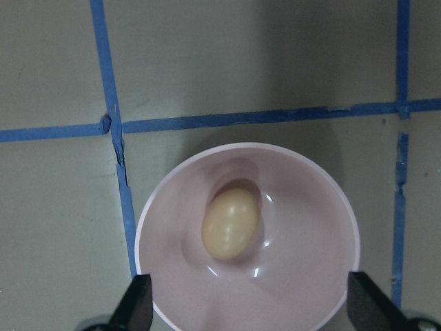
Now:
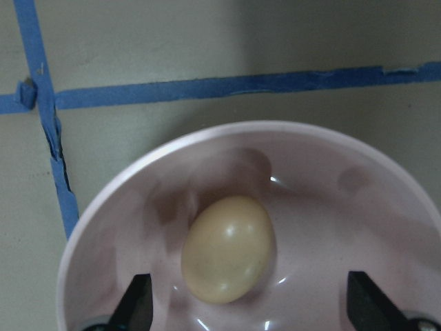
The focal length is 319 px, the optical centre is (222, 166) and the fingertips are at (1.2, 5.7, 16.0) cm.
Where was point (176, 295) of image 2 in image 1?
[197, 253]
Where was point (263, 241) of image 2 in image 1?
[252, 218]
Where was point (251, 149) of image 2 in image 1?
[245, 159]
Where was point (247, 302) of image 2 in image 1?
[243, 258]
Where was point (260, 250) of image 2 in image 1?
[250, 222]
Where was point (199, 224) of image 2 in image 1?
[213, 206]
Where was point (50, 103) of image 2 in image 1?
[118, 129]
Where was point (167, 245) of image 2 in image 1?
[192, 221]
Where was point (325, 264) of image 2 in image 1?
[291, 234]
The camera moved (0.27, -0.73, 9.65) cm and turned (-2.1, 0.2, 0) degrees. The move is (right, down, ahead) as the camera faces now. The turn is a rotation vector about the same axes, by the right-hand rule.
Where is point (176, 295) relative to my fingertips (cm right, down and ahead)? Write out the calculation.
Same point in image 1: (197, 253)
Lens distortion: small
With the camera's turn undone = (197, 253) rotated by (2.1, -0.2, 0) degrees = (196, 241)
Parallax in y = 241 - 295 = -54 px
Pixels from centre = 241 - 166 = 75 px
Depth = (focal length * move down - pixels from centre * move ahead) / parallax = (319 * (-0.73) - 75 * 9.65) / (-54) = (-232.87 - 723.75) / (-54) = -956.62 / (-54) = 17.7 cm
Right of the camera = (x - centre x) * depth / focal length = (176 - 222) * 17.7 / 319 = -2.6 cm
Down from the camera = (y - centre y) * depth / focal length = (295 - 166) * 17.7 / 319 = 7.2 cm
From the fingertips = (right, down, depth) - fingertips = (-2.6, 7.2, 17.7) - (1.2, 5.7, 16.0) = (-3.8, 1.5, 1.7) cm
Between the fingers? maybe
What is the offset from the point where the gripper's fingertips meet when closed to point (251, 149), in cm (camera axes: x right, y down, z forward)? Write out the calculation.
Same point in image 1: (245, 159)
Lens distortion: small
With the camera's turn undone = (245, 159) rotated by (2.1, -0.2, 0) degrees = (244, 147)
Parallax in x = 244 - 251 = -7 px, too small to triangulate
Depth: about 15.2 cm
Right of the camera = (x - centre x) * depth / focal length = (251 - 222) * 15.2 / 319 = 1.4 cm
Down from the camera = (y - centre y) * depth / focal length = (149 - 166) * 15.2 / 319 = -0.8 cm
From the fingertips = (right, down, depth) - fingertips = (1.4, -0.8, 15.2) - (1.2, 5.7, 16.0) = (0.2, -6.5, -0.8) cm
Between the fingers? no
